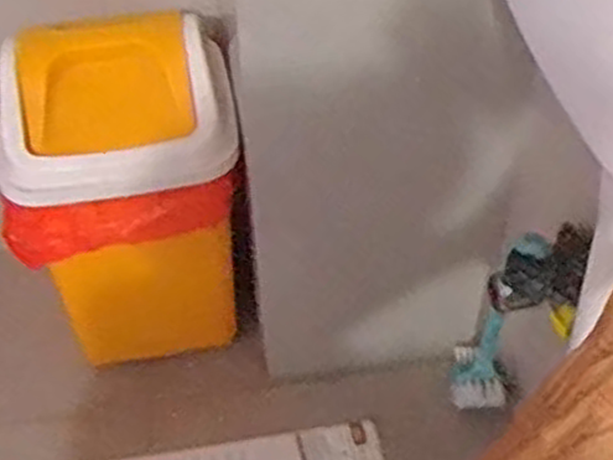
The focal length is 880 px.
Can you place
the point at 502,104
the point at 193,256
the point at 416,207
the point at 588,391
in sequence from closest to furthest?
the point at 588,391
the point at 502,104
the point at 416,207
the point at 193,256

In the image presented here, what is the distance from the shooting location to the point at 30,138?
0.776 meters

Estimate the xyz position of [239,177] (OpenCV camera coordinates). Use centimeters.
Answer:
(-6.4, -5.0, 84.0)

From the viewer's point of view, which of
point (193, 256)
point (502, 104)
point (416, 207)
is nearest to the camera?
point (502, 104)

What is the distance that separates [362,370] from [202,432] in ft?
0.637

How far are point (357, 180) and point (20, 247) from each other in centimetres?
32.9

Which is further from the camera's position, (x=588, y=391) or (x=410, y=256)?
(x=410, y=256)

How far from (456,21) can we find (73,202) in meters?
0.366

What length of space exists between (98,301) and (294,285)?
22.8cm

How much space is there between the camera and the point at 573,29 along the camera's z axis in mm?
452

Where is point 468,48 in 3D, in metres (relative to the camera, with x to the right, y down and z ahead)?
(0.137, -0.153, 0.740)

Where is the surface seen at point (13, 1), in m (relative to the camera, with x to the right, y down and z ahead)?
(-0.326, -0.253, 0.969)

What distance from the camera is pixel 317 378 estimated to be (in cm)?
99.7

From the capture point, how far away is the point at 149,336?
1005 millimetres

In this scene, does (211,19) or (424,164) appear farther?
(211,19)

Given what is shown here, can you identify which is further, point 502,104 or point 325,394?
point 325,394

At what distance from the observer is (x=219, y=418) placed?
100.3 centimetres

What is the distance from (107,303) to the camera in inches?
39.09

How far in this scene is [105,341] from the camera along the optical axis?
100.6 centimetres

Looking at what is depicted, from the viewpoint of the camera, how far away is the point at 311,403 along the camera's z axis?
1.007m

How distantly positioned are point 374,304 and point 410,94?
0.868ft

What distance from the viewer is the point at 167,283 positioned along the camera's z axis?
38.82 inches

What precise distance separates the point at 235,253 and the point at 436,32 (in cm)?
34.6
